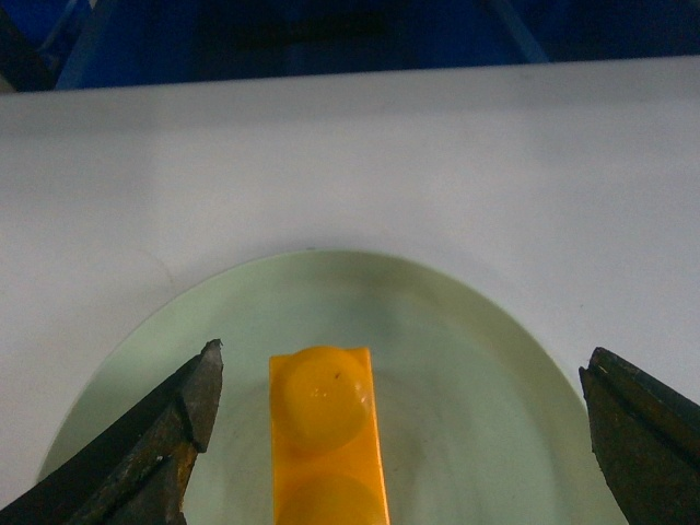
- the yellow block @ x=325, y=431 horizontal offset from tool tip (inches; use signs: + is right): -0.7
